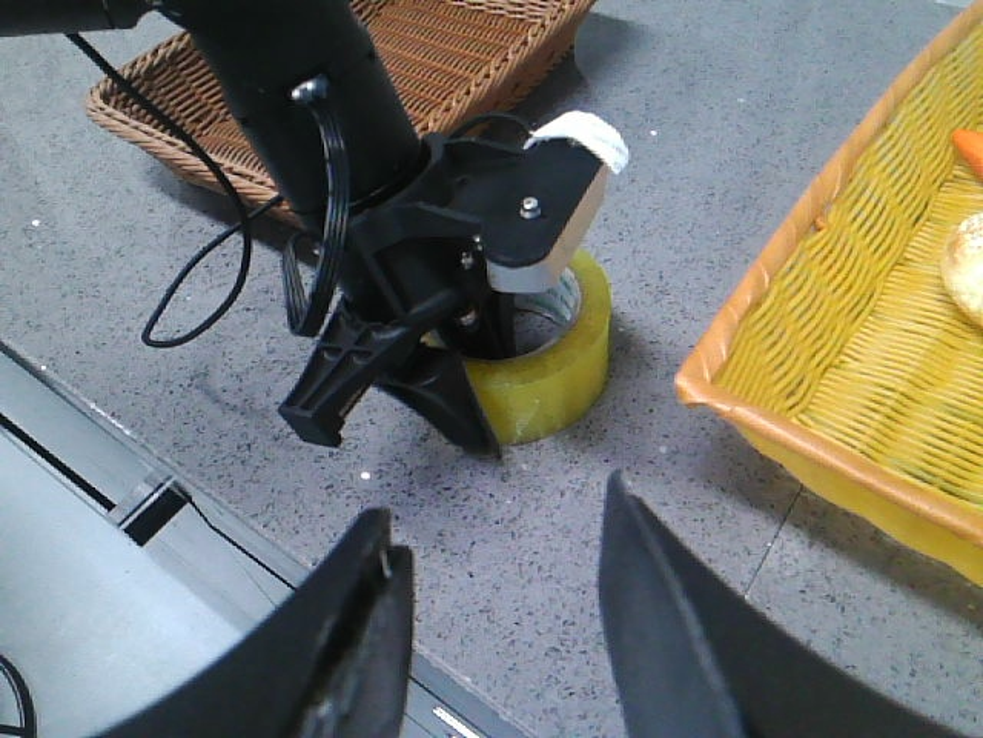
- Find: distance between gripper tips and the pale bread roll. I need it in centimeters. Digits only.
= 35.2
- how far do the fingers have to go forward to get to the yellow basket seen at x=840, y=357
I need it in centimeters. Digits only.
= 25.4
- aim check on the tape seen at x=538, y=392, tolerance 4 cm
= Nope
- Is the yellow basket seen at x=840, y=357 on the gripper's right or left side?
= right
- Please estimate how far the tape seen at x=538, y=392 lies ahead of the gripper tips along its pointing axis. I need it in centimeters. Digits only.
= 22.3
